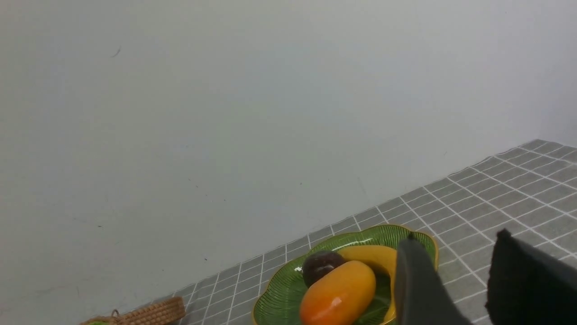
Input: Estimate the distance from the camera to the spot at pixel (273, 243). No need to be exact. Tell me briefly.
Output: Close to 33 in.
Input: How far is the spot at pixel (197, 274) from me, looking through this camera? No need to be exact. Answer in a sentence.
Output: The camera is 33 in from the spot at pixel (197, 274).
Input: What is the distance between the spot at pixel (218, 113) and the spot at pixel (273, 243), measured point to point? No need to be exact. Tell me briefly.
Output: ~11 in
Input: What distance is the spot at pixel (206, 22) from the camera at? No need to be exact. Answer in a sentence.
Output: It's roughly 27 in from the lens.
Input: Quick one: how much further out is the spot at pixel (247, 212) than the spot at pixel (247, 21)? No need to be exact. Answer in a sentence.
Output: Depth difference is 5 in.
Input: Need depth of the spot at pixel (240, 212) from the camera. No need to be exact. Answer in a sentence.
Output: I'd say 32 in.
Input: What is the distance between the camera and the spot at pixel (218, 113)? No need to be exact. Tell me briefly.
Output: Close to 29 in.
